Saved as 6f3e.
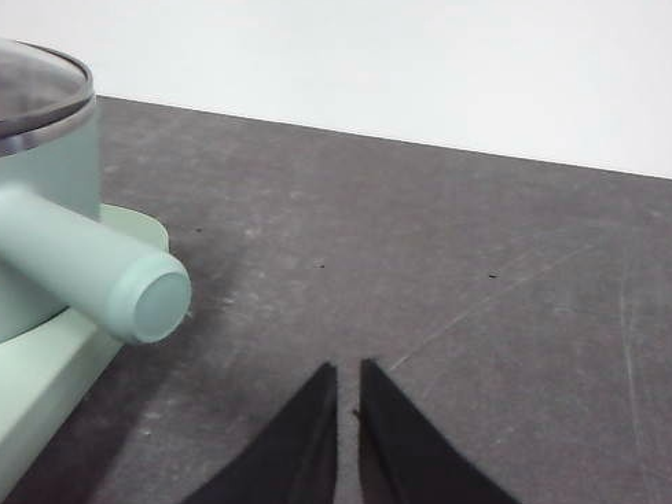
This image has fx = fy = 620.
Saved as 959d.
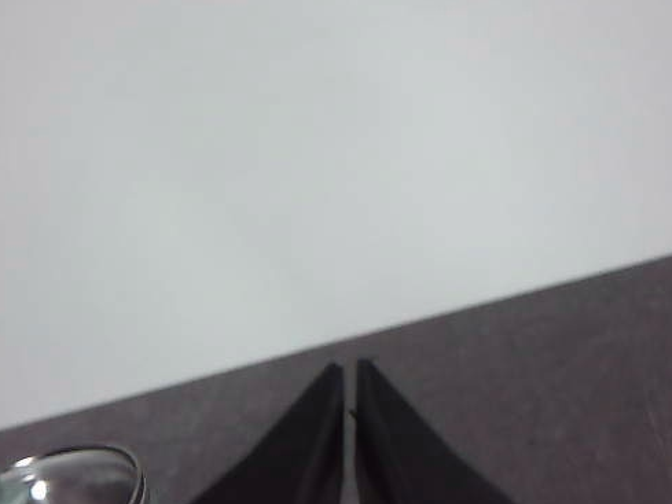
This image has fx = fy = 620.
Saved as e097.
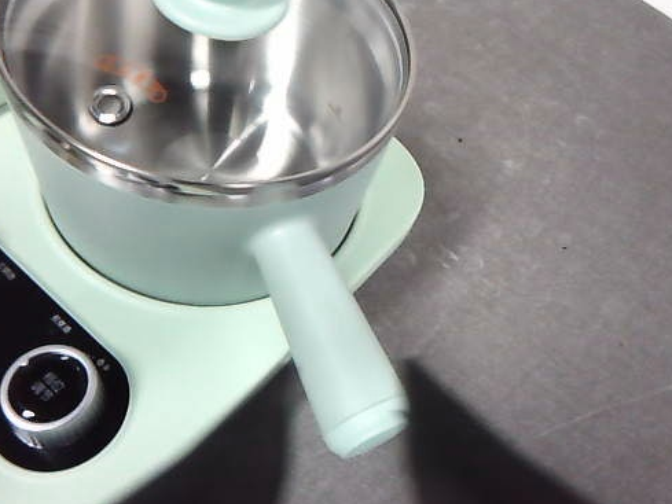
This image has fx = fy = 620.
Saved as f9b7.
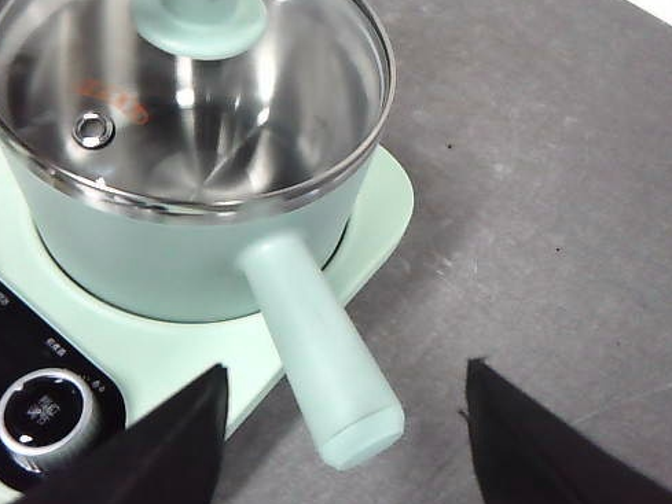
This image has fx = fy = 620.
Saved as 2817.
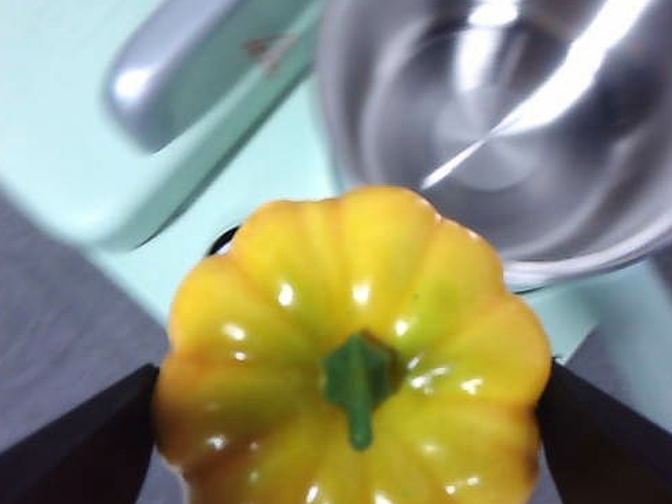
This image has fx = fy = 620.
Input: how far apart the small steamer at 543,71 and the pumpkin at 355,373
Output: 232mm.
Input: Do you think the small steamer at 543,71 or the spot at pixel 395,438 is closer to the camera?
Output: The spot at pixel 395,438.
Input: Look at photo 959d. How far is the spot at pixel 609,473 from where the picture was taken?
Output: 449mm.
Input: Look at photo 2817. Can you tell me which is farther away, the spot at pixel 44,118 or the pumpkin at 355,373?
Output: The spot at pixel 44,118.
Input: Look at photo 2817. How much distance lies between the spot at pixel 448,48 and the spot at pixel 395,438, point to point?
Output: 225mm.
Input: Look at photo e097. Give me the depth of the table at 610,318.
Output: 387mm.
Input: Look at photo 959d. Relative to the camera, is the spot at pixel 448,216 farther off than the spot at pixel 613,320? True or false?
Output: True.
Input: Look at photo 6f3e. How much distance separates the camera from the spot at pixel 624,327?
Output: 421mm.
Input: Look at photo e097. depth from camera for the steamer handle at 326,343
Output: 209mm.
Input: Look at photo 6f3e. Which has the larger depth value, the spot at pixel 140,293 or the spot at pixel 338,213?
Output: The spot at pixel 338,213.
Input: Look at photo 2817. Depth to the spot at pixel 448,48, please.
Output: 281mm.
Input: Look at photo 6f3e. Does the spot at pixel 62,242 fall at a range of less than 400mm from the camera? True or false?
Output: True.
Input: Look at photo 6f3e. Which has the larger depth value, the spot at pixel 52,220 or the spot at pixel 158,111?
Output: The spot at pixel 158,111.
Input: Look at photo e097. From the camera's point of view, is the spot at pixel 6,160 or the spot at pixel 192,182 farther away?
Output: The spot at pixel 6,160.
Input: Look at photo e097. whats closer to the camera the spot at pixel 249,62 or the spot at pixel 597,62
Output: The spot at pixel 249,62.
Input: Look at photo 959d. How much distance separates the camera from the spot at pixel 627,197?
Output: 741mm.
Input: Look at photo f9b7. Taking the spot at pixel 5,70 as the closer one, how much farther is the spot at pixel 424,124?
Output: 219mm.
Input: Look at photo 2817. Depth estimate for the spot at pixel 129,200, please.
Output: 270mm.
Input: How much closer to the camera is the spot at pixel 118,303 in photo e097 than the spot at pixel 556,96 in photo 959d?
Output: 442mm.
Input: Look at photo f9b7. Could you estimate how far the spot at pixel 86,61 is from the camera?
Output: 243mm.
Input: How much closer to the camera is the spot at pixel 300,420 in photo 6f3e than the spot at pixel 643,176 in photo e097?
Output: 363mm.
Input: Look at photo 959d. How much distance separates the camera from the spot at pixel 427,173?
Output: 744mm.
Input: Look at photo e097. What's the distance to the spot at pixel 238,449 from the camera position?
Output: 88mm.
